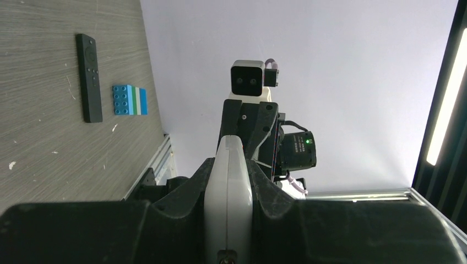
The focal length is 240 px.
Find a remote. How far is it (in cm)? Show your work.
Pixel: (85, 41)
Endpoints: (85, 34), (93, 122)
Size in the image = √((93 − 85)² + (122 − 34)²) = 88 px
Actual size ≈ 14.9 cm
Depth = focal length × actual size ÷ size in the image = 240 × 14.9 ÷ 88 = 40.6 cm
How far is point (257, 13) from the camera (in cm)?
70.5
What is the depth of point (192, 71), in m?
0.77
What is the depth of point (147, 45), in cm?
70.5
